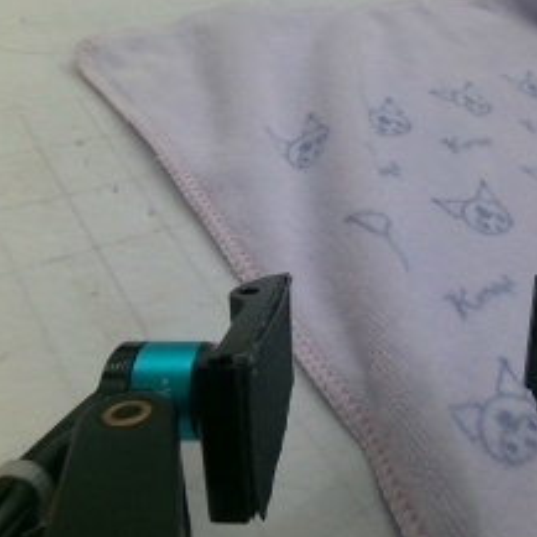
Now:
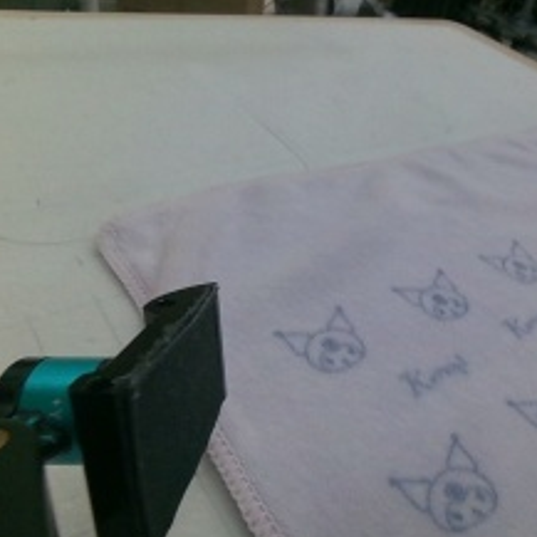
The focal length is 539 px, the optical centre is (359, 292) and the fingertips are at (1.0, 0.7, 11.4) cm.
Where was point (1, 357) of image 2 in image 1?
out of view
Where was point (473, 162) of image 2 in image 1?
[439, 16]
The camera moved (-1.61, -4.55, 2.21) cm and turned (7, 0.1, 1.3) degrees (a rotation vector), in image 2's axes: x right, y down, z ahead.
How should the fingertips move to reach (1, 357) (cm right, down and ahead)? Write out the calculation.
In image 1: out of view, so can't triangulate
Depth by eye ≈ 15.0 cm
Right of the camera = (x - centre x) · depth / focal length = (1 - 359) · 15.0 / 539 = -10.0 cm
Down from the camera = (y - centre y) · depth / focal length = (357 - 292) · 15.0 / 539 = 1.8 cm
Offset = (right, down, depth) - fingertips = (-10.0, 1.8, 15.0) - (1.0, 0.7, 11.4) = (-11.0, 1.1, 3.6) cm
Between the fingers? no
